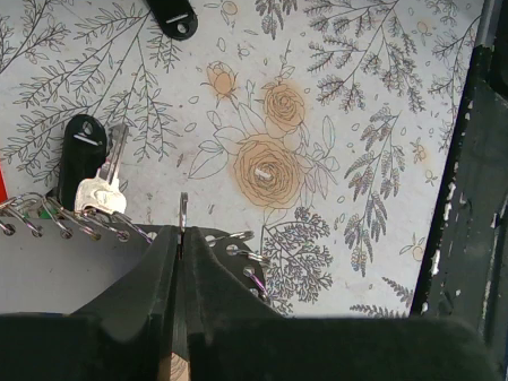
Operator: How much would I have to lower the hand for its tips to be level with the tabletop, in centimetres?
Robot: 5 cm
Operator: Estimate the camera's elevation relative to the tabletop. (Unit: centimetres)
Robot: 20 cm
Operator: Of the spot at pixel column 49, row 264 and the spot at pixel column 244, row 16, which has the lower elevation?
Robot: the spot at pixel column 244, row 16
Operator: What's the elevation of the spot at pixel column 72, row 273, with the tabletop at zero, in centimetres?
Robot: 4 cm
